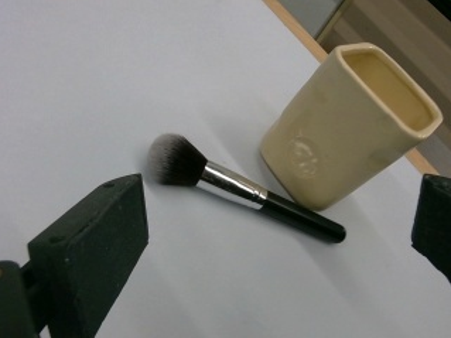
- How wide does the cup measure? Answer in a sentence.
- It measures about 7.6 centimetres.
